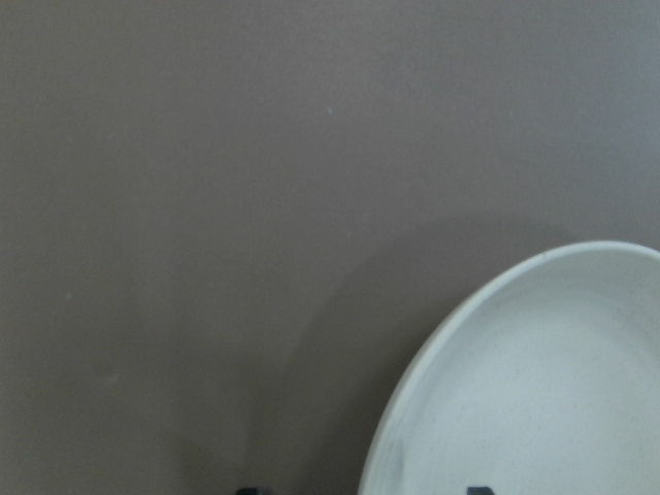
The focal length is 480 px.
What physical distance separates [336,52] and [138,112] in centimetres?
6.9

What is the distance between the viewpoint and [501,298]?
172 mm

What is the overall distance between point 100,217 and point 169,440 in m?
0.067

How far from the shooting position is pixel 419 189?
6.83 inches

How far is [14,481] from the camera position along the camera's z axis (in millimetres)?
123

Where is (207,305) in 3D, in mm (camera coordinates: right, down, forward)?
(-37, 17, 143)

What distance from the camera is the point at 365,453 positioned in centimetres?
16.2

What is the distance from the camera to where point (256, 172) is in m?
0.151

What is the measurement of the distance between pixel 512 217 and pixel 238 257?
10.9cm

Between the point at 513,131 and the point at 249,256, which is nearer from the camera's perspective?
the point at 249,256

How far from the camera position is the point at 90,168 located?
13.3 cm

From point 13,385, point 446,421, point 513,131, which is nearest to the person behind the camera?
point 13,385

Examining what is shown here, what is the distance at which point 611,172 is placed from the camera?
0.212m

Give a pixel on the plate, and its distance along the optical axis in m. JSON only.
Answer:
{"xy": [536, 392], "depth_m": 0.186}

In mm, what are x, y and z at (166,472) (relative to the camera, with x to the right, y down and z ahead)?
(-47, 64, 137)

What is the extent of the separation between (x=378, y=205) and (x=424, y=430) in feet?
0.261

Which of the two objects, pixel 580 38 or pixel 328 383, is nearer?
pixel 328 383

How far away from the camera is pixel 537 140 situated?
196 millimetres
